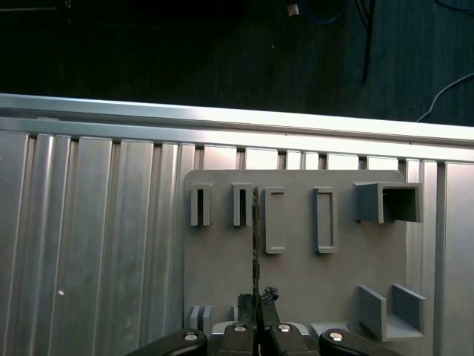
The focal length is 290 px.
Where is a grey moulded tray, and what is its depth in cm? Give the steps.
Location: (333, 231)
Edge pixels: (184, 255), (405, 255)
Size in the image = 405 - 184 = 221 px
Actual size ~ 20.4 cm
Distance = focal length * actual size / size in the image = 290 * 20.4 / 221 = 26.8 cm
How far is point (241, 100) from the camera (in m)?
1.079
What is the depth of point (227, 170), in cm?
26.9
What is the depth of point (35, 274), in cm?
26.5
